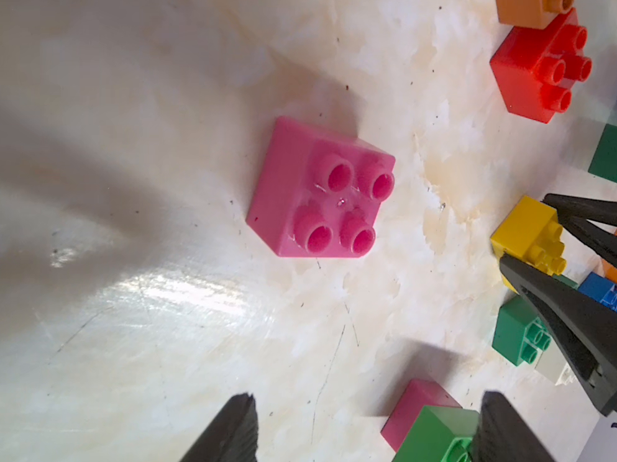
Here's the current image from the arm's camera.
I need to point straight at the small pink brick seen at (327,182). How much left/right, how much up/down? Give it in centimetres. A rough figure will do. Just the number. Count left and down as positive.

(1, -4)

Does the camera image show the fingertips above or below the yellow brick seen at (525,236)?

below

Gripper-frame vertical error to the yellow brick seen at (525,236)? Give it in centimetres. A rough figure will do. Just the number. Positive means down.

3

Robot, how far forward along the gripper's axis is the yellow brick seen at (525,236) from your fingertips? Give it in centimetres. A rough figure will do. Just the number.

12

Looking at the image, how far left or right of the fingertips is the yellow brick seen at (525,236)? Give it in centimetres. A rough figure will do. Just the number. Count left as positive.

-8

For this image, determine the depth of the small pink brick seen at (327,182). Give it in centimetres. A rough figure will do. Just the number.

10

